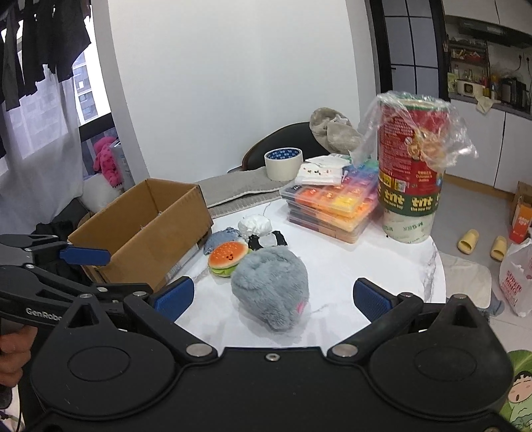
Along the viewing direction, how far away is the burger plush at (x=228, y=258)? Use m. approximately 0.32m
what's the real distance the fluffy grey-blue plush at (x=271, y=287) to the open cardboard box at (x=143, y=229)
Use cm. approximately 18cm
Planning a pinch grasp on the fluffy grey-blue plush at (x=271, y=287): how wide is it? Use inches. approximately 3in
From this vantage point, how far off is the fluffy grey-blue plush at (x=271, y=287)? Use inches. approximately 9in
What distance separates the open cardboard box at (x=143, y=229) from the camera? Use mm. approximately 286mm
